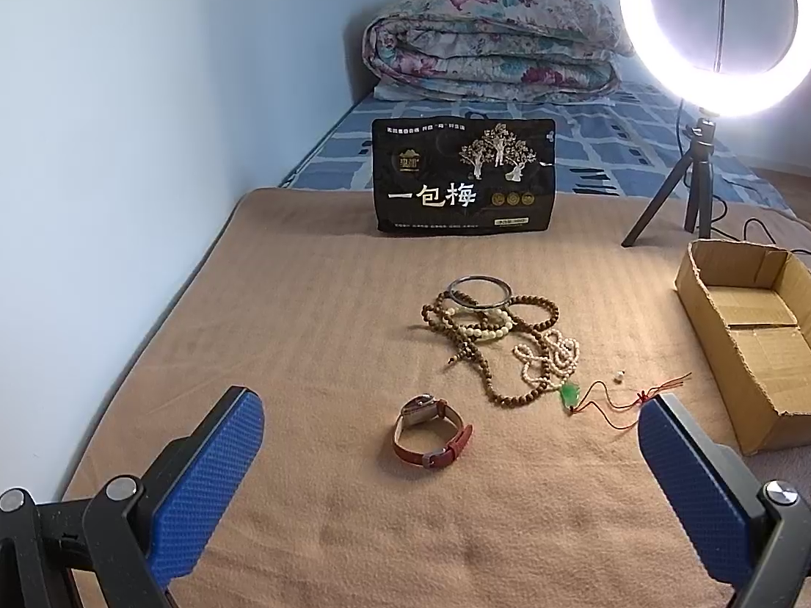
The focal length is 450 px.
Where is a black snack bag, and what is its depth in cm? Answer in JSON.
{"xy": [464, 177], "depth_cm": 57.2}
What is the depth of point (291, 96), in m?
0.822
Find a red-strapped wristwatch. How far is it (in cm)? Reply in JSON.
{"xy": [431, 432], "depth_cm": 35.6}
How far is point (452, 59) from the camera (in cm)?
113.7
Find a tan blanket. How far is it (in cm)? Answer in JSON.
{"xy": [445, 573], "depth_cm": 25.8}
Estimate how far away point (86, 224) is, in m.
0.344
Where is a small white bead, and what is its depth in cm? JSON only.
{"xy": [620, 377], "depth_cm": 39.3}
